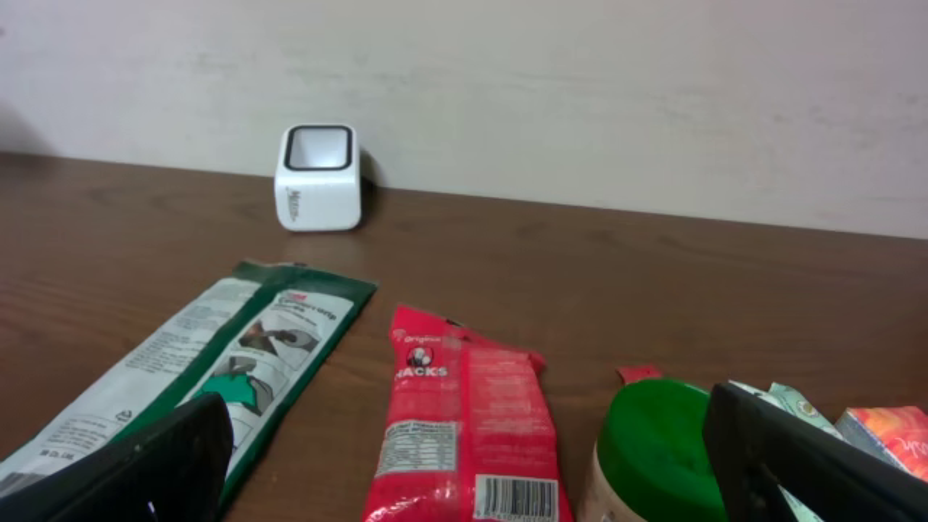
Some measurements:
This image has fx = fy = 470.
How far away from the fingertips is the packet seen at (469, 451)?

16.3 centimetres.

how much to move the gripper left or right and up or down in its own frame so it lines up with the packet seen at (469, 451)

Right 0.4 centimetres, down 12.1 centimetres.

